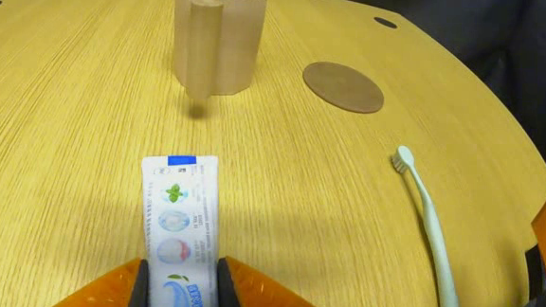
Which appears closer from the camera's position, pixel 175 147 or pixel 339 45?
pixel 175 147

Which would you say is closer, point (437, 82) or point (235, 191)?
point (235, 191)

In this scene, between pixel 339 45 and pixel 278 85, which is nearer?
pixel 278 85

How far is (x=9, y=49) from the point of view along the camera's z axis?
0.833 ft

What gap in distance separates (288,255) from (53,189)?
0.157 meters

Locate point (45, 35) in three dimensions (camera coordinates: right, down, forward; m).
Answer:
(-0.293, -0.185, 0.291)

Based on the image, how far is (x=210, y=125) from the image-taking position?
23.4cm

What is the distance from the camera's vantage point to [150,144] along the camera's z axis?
205 mm

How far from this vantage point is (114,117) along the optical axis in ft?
0.718

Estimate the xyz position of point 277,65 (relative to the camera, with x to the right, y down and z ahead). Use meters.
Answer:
(0.008, -0.109, 0.323)

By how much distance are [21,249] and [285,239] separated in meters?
0.160

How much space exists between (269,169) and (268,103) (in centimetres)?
8.3

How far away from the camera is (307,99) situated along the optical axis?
29.1cm

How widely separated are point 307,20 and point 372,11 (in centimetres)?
27.2

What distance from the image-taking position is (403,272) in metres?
0.182

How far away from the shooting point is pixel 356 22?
1.739 ft

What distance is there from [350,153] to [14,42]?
434 millimetres

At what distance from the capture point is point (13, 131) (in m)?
0.177

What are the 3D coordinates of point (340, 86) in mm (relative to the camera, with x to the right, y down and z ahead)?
(77, -80, 320)

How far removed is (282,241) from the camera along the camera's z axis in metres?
0.178

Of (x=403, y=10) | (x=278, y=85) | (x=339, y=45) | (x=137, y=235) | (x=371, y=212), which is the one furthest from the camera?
(x=403, y=10)

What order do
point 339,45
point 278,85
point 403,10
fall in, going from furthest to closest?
point 403,10 > point 339,45 > point 278,85

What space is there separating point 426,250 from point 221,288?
164 mm
